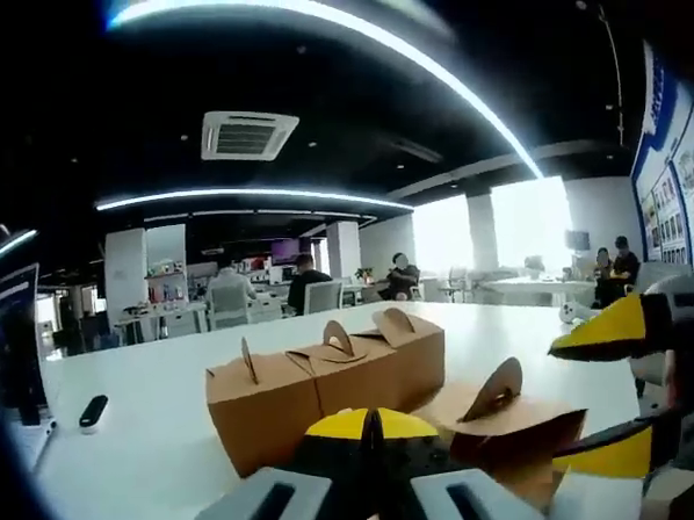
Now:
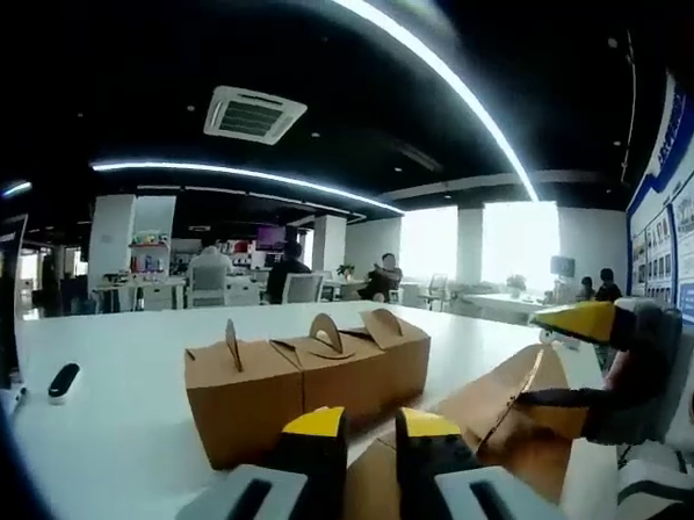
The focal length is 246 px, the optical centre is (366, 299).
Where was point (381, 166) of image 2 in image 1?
[383, 166]
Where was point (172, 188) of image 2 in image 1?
[180, 216]
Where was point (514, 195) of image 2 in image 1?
[519, 175]
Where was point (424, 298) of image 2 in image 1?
[445, 291]
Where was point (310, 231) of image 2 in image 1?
[323, 239]
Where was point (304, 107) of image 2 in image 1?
[296, 119]
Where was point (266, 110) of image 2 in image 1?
[259, 128]
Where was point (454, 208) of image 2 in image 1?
[462, 197]
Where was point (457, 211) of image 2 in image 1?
[466, 200]
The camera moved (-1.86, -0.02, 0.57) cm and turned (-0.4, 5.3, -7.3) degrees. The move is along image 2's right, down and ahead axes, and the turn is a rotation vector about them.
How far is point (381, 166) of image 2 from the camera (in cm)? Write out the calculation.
Same point in image 1: (383, 166)
Lens distortion: too large to triangulate
Depth: about 346.3 cm
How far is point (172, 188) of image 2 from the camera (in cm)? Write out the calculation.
Same point in image 1: (180, 216)
Lens distortion: too large to triangulate
Depth: about 312.6 cm
